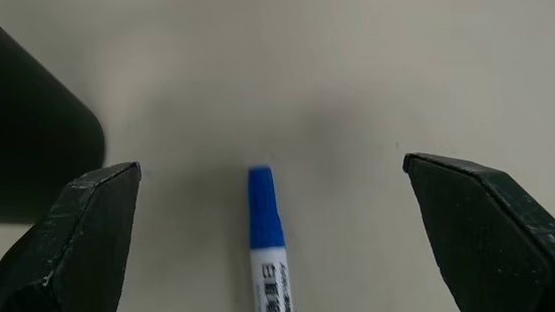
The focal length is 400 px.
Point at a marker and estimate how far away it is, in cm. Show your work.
Location: (270, 274)
Edges: (251, 261), (286, 257)
Size in the image = sqrt((286 - 251)**2 + (261 - 257)**2) = 35 px
Physical size ~ 1.4 cm
Distance from the camera = focal length * physical size / size in the image = 400 * 1.4 / 35 = 16.0 cm
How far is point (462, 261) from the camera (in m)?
0.079
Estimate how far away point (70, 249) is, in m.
0.062
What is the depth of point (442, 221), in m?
0.087
